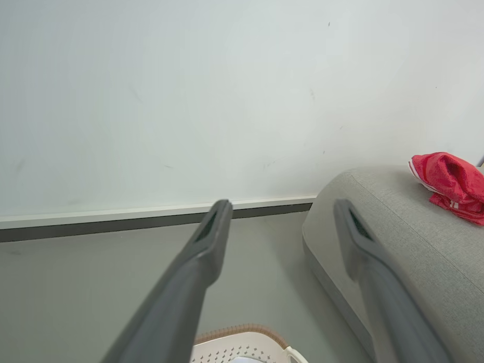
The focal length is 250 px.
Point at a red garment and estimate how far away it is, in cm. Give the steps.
Pixel: (457, 188)
Opposite edges: (444, 209), (468, 162)
Size in the image = √((468 - 444)² + (209 - 162)²) = 53 px
Actual size ≈ 9.8 cm
Distance = focal length · actual size / size in the image = 250 · 9.8 / 53 = 46.2 cm
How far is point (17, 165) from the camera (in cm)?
47.9
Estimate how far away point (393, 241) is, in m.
0.474
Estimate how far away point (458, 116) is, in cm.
110.4
